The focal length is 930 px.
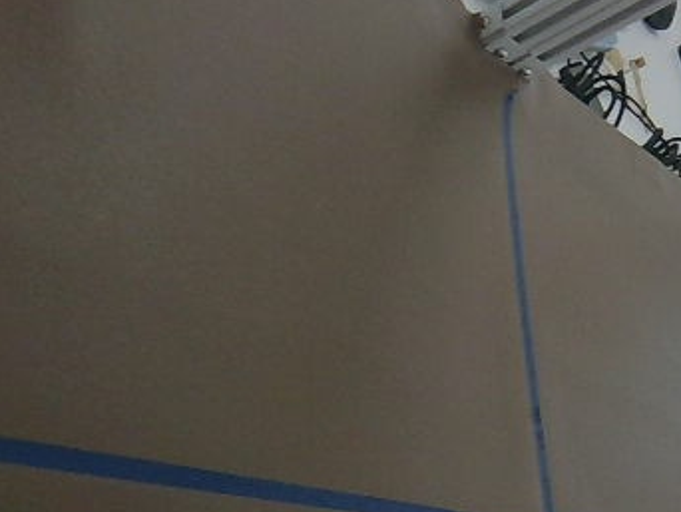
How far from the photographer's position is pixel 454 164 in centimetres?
65.8

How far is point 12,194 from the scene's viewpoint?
41.4cm

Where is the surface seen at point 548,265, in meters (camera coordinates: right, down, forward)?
(0.161, 0.007, 0.707)

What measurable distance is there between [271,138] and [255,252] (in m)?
0.074

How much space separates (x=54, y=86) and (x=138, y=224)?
0.232 ft

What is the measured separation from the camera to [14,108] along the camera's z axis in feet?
1.409

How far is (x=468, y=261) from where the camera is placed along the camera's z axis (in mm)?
632

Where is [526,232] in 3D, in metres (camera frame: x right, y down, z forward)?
(0.141, -0.019, 0.698)

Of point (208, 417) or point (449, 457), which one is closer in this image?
point (208, 417)

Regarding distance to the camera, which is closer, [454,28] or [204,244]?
[204,244]

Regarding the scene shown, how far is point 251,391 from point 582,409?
12.27 inches

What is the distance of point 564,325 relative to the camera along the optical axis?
69.6 cm

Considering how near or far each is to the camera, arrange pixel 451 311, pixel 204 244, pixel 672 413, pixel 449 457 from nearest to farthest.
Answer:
pixel 204 244
pixel 449 457
pixel 451 311
pixel 672 413

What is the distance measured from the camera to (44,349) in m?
0.399

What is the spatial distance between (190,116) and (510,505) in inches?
12.07

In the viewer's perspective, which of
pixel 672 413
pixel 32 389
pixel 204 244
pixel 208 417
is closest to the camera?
pixel 32 389

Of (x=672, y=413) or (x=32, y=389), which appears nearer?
(x=32, y=389)

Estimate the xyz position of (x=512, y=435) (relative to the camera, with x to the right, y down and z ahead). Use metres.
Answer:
(0.115, 0.119, 0.604)

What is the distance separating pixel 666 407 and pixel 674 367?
0.168ft

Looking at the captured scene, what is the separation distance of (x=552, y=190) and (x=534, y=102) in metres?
0.078

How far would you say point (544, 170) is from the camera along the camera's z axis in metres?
0.749

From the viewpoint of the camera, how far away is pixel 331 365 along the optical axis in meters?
0.510

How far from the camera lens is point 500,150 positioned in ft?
2.325
